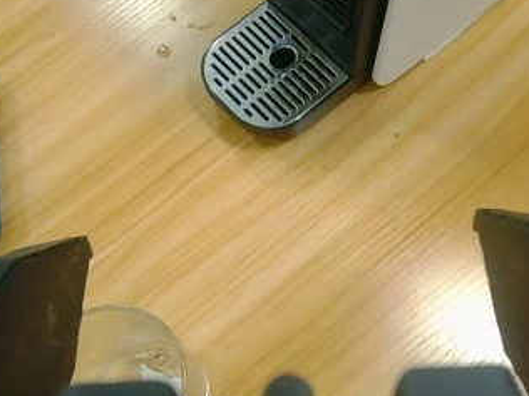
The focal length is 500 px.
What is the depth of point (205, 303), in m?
0.316
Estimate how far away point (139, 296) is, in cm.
31.9
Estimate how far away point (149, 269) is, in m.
0.323
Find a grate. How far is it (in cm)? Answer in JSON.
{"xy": [267, 74], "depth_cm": 33.0}
